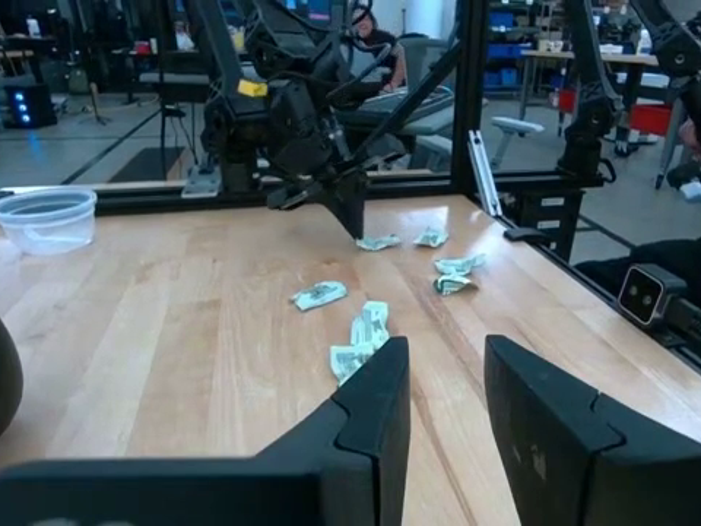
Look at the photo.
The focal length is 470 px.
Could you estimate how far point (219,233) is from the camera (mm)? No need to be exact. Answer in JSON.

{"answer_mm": 640}

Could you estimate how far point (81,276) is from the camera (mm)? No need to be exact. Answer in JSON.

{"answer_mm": 531}

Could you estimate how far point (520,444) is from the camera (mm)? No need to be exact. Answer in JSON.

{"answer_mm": 79}

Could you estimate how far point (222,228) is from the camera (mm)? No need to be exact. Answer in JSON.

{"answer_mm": 657}

